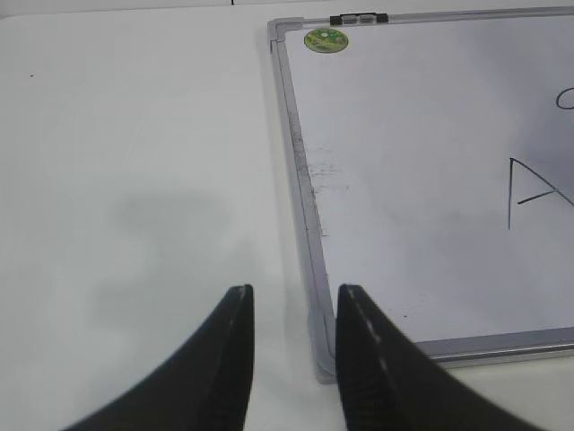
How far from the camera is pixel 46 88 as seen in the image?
49.7 centimetres

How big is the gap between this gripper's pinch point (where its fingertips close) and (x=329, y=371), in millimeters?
192

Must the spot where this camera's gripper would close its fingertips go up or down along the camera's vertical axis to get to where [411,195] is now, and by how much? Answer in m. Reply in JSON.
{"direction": "up", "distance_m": 0.040}

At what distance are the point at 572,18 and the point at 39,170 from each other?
660mm

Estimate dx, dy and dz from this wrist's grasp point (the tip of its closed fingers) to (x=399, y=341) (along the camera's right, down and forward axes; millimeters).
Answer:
(19, -8, -32)

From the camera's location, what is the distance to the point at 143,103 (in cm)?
48.2

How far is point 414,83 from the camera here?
49.1cm

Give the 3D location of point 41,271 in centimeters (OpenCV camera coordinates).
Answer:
(-19.5, 5.6, 35.4)

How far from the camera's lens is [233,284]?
346mm

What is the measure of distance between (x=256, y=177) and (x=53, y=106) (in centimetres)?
24.4

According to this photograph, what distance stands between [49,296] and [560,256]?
1.313 feet

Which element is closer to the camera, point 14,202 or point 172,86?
point 14,202

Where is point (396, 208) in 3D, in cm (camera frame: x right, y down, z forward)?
(9.5, 0.7, 38.3)

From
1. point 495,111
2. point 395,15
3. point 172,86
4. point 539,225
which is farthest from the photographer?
point 395,15

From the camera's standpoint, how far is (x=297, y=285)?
1.127 feet

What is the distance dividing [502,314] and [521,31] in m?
0.399

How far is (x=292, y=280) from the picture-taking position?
347 millimetres

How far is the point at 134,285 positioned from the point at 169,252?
0.037 metres

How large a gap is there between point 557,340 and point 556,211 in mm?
121

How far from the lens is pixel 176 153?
1.427 ft

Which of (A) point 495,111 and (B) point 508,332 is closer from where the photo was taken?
(B) point 508,332

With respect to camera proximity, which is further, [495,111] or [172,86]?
[172,86]

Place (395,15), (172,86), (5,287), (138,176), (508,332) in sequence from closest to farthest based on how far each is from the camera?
1. (508,332)
2. (5,287)
3. (138,176)
4. (172,86)
5. (395,15)

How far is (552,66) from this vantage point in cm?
51.2

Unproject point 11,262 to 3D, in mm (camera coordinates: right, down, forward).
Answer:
(-222, 50, 359)

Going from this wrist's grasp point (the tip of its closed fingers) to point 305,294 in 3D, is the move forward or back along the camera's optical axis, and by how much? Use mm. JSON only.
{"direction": "forward", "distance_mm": 220}

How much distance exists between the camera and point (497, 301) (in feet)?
1.082
